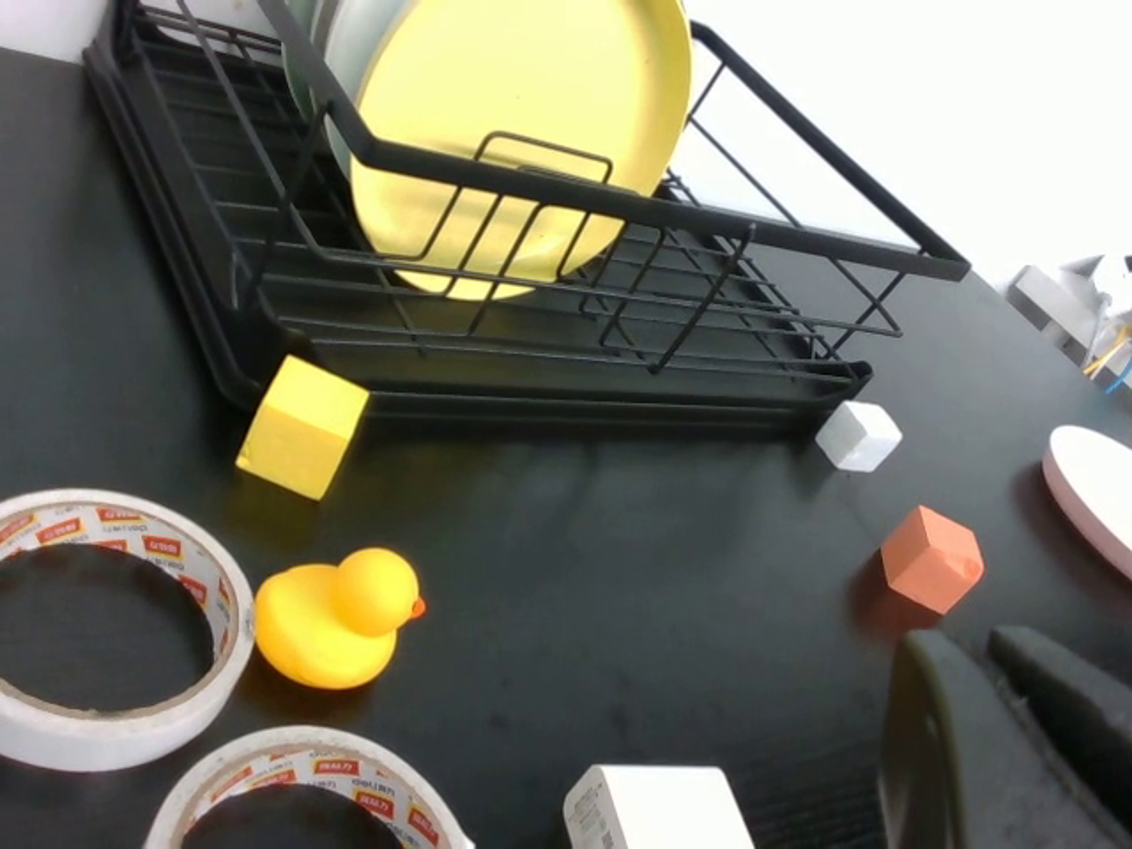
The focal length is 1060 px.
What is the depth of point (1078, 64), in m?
1.122
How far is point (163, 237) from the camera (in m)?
0.495
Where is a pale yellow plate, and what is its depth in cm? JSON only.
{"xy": [579, 75], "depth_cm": 53.8}
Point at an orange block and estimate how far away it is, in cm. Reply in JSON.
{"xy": [933, 561], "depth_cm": 57.1}
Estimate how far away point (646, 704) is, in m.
0.426
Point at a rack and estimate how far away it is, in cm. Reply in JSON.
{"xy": [202, 115], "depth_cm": 56.8}
